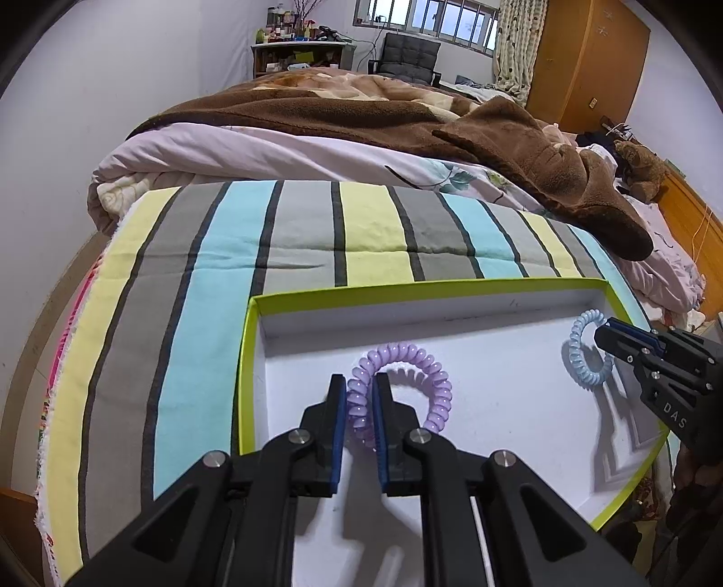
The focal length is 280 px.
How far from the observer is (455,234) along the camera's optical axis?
0.207m

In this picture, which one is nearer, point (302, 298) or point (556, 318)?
point (302, 298)

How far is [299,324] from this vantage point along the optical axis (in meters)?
0.134

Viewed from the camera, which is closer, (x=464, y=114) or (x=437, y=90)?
(x=464, y=114)

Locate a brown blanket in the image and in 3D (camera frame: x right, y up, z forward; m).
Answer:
(361,113), at (0.009, 0.408, 0.468)

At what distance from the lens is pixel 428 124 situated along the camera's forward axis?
496 millimetres

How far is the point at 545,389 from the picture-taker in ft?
0.461

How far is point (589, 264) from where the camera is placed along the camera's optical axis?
24.0 centimetres

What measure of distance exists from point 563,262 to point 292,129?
462 mm

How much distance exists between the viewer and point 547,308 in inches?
6.89

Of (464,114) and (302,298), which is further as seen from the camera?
(464,114)

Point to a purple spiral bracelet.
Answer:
(424,366)

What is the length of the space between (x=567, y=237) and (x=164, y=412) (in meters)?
0.414

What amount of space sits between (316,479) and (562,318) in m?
0.213

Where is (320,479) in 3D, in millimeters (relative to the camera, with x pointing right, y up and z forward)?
(-9, -43, 61)

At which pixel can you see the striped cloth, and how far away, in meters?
(294,235), 0.186 meters

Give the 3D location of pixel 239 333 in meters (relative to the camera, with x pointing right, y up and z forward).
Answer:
(-0.064, -0.012, 0.141)

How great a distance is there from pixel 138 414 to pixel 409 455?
133mm

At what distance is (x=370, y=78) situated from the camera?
29.91 inches

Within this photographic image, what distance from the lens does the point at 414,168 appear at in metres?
0.365
